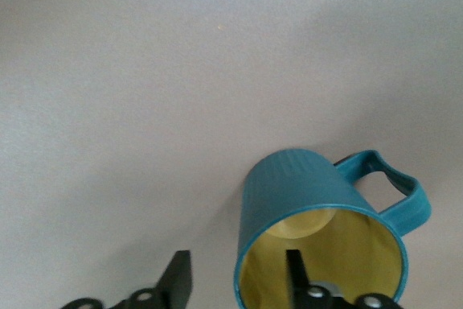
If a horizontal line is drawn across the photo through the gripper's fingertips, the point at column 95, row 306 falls below it.
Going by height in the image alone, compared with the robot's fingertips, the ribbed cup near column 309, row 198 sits higher.
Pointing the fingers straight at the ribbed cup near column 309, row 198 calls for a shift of 3.5 cm right and 3.8 cm up.
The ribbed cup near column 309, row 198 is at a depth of 14.9 cm.
